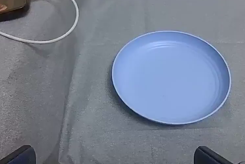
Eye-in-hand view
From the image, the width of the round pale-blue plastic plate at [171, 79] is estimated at 201 mm.
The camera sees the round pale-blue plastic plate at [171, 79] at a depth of 409 mm.
